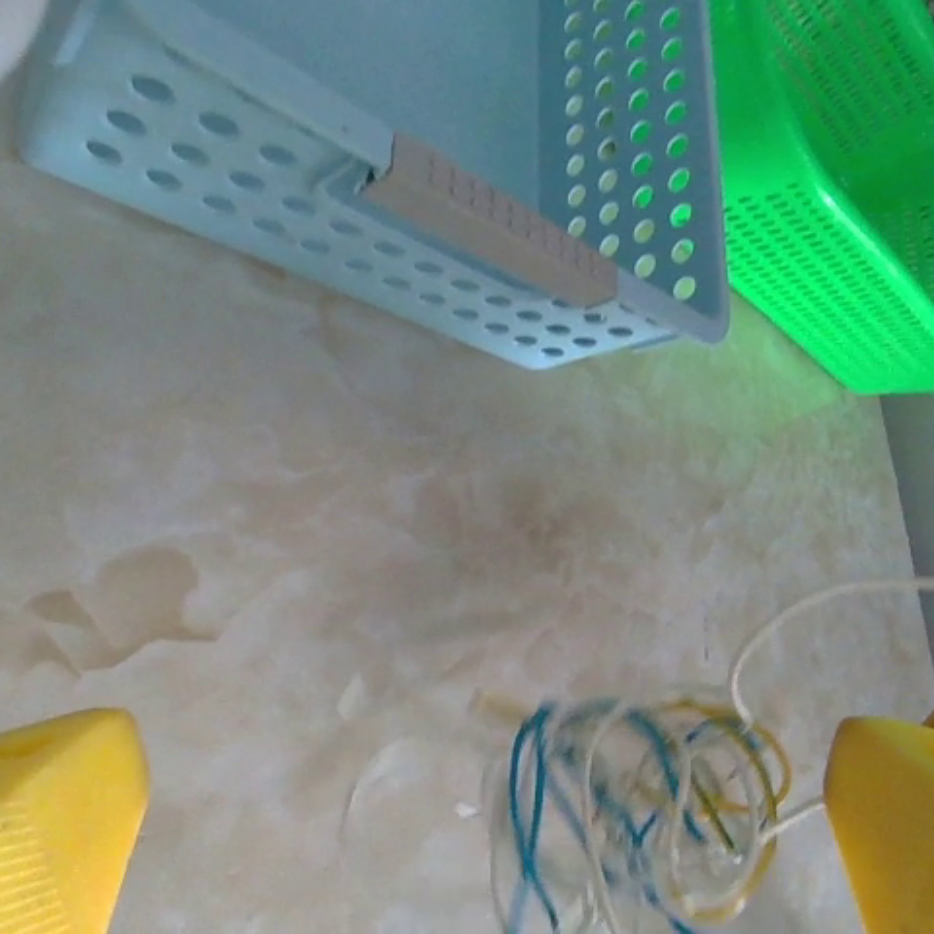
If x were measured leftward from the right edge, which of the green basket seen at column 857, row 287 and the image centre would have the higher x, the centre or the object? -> the centre
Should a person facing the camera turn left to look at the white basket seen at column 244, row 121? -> no
